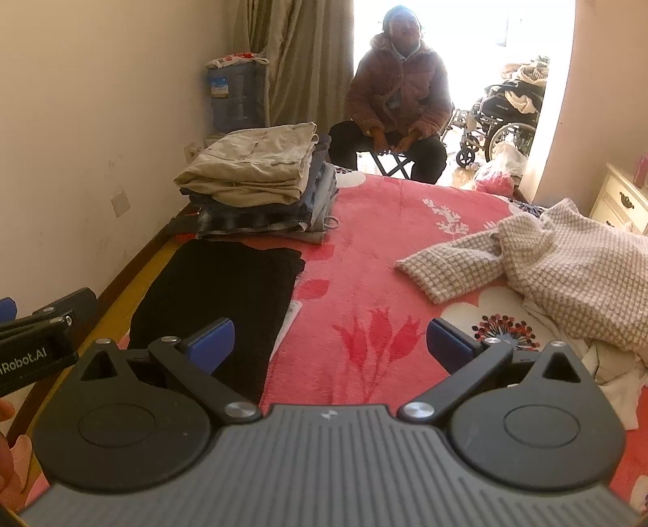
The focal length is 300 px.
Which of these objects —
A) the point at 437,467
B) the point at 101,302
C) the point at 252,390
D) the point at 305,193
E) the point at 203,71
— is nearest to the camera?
the point at 437,467

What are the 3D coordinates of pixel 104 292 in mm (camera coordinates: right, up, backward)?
(-950, -136, -1020)

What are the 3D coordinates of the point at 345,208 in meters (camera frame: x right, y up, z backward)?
(0.038, 0.120, -0.692)

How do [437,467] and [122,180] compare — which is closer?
[437,467]

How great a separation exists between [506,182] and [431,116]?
755 millimetres

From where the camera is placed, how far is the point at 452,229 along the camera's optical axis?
640mm

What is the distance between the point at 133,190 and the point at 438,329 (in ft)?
4.63

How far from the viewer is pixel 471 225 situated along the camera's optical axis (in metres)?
0.65

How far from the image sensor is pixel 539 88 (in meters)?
1.35

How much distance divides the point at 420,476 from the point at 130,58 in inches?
59.67

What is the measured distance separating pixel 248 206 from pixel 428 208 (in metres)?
0.42

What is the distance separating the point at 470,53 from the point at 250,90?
7.423 ft

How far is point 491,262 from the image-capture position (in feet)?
1.61

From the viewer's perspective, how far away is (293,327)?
44.8 cm

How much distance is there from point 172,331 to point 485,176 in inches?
76.99

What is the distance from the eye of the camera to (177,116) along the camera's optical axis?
1302 millimetres

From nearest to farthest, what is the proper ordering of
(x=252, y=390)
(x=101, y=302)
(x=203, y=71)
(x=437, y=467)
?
1. (x=437, y=467)
2. (x=252, y=390)
3. (x=101, y=302)
4. (x=203, y=71)

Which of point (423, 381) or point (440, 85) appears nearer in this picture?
point (423, 381)

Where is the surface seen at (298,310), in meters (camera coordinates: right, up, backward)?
(-0.048, -0.078, -0.467)

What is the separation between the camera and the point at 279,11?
4.265 ft

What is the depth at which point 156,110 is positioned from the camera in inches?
45.41

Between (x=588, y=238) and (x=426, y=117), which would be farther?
(x=426, y=117)

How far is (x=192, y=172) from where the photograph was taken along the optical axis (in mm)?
532
